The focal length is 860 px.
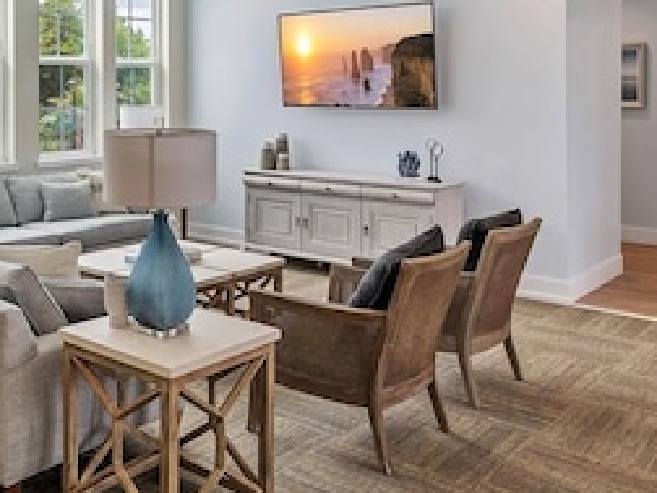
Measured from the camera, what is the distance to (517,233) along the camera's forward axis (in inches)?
159

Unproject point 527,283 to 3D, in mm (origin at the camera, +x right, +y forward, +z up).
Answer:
(1319, 6297, -228)

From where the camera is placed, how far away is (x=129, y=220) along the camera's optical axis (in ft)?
20.3

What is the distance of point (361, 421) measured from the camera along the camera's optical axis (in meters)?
3.87

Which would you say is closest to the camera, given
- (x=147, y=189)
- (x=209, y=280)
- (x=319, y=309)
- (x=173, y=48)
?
(x=147, y=189)

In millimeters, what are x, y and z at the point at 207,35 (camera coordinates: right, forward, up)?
(-1111, 7667, 1939)

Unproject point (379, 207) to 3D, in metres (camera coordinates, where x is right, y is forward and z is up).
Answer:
(0.34, 6.38, 0.29)

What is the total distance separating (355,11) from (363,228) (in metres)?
1.70

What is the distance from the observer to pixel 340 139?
706 cm

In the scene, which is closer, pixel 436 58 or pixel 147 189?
pixel 147 189

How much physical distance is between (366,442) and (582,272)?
318 centimetres

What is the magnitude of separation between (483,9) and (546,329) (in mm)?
2265

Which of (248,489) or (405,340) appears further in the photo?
(405,340)

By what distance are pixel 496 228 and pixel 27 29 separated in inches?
154

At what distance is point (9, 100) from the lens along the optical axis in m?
6.11

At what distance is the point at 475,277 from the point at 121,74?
14.3 ft

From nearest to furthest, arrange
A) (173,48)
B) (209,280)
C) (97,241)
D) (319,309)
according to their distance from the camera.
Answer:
(319,309), (209,280), (97,241), (173,48)

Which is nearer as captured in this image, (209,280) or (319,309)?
(319,309)

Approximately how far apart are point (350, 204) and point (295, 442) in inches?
123

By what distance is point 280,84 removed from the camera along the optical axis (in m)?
7.29

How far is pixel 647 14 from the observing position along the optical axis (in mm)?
8143

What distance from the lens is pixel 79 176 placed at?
6475mm

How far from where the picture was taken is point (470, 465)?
350 cm
